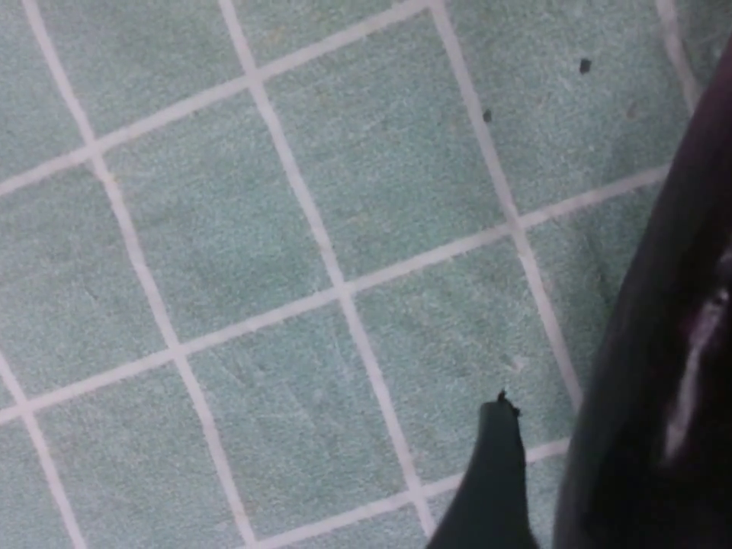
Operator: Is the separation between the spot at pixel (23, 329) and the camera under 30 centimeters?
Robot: yes
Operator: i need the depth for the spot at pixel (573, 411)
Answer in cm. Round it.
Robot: Looks like 15 centimeters.
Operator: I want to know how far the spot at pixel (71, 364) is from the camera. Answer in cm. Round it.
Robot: Somewhere near 16 centimeters.
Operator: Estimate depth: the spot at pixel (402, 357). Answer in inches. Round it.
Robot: Approximately 6 inches.
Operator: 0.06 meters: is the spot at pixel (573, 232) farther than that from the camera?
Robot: yes
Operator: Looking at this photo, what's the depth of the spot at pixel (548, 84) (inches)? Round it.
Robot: Depth: 6 inches.
